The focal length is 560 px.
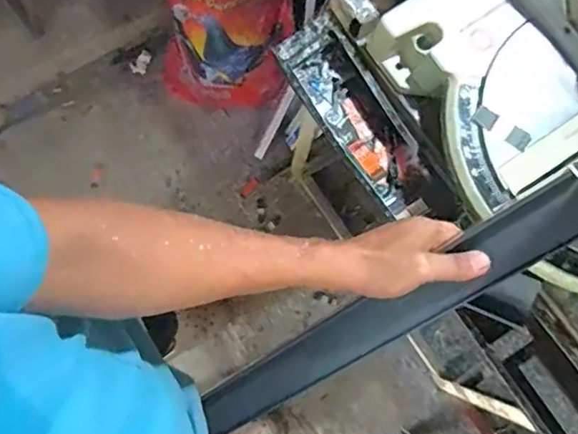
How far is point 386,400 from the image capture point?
4.682ft

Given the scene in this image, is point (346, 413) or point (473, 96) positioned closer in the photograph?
point (473, 96)

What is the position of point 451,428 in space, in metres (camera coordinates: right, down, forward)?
(0.374, 0.491, 1.372)

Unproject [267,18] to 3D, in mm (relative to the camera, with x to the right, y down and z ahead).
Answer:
(-45, -412, 1140)

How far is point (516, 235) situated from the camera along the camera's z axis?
47.9cm

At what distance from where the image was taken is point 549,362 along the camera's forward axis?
0.670 m

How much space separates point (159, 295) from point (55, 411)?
11.7 cm

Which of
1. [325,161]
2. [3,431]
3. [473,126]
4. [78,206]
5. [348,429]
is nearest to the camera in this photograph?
[3,431]

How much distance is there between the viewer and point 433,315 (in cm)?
51.6

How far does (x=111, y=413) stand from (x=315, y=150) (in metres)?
1.054

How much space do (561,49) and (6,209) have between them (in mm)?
546

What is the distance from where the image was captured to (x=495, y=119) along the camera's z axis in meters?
0.578

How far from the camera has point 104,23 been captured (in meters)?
1.476

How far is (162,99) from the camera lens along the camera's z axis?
148.0 centimetres

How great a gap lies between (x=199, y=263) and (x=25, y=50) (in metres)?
1.310

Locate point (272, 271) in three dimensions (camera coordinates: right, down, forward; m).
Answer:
(-0.014, 0.043, 0.445)

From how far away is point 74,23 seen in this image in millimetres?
1459

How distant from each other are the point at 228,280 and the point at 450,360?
1157 mm

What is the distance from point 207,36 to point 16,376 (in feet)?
3.217

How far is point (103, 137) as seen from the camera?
4.879 feet

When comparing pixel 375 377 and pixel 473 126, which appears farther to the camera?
pixel 375 377

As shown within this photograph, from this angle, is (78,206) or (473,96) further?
(473,96)

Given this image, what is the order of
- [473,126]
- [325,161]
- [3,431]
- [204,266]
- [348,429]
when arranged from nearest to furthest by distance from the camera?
[3,431] < [204,266] < [473,126] < [325,161] < [348,429]
